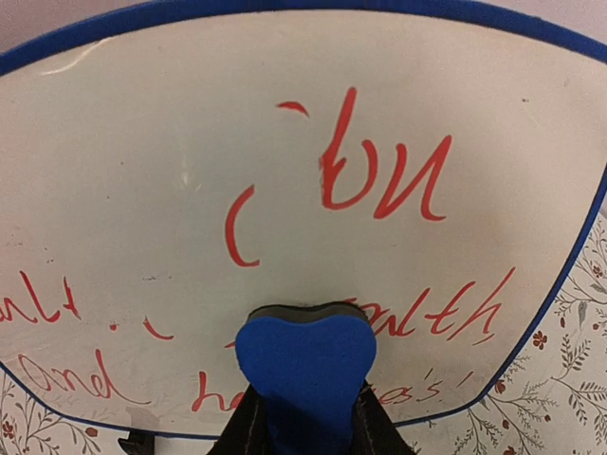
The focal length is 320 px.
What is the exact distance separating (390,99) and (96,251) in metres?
0.088

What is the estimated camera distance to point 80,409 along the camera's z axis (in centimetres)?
14.6

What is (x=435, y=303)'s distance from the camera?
0.102 meters

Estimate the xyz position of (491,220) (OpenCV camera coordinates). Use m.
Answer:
(0.054, -0.002, 0.084)

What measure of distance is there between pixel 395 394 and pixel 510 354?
6.3cm

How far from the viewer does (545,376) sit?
0.197 meters

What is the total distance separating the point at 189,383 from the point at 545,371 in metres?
0.269

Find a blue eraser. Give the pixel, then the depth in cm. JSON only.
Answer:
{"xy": [303, 365], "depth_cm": 7.9}

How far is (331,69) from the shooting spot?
0.197 ft

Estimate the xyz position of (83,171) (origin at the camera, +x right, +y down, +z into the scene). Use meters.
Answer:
(-0.055, -0.014, 0.066)

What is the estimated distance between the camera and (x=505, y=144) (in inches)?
2.79

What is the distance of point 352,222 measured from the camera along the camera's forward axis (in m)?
0.081

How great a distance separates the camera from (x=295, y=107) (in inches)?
2.53

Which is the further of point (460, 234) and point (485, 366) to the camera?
point (485, 366)

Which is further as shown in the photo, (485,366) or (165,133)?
(485,366)

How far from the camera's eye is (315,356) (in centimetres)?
7.9

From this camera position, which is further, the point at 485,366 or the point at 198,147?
the point at 485,366

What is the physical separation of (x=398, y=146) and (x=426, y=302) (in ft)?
0.187
